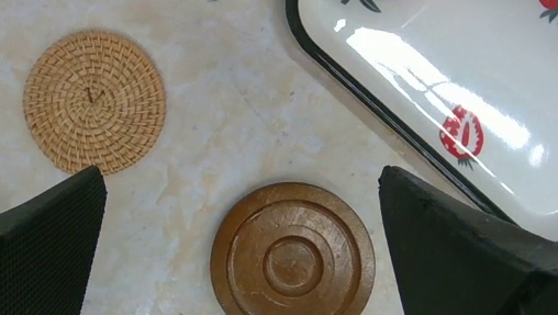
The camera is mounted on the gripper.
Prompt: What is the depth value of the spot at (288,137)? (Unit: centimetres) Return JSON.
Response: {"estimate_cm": 32.8}

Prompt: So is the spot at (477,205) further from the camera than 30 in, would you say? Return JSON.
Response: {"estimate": false}

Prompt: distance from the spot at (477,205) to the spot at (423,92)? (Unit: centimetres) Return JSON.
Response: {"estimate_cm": 8.4}

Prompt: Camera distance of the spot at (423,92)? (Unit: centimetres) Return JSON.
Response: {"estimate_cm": 32.9}

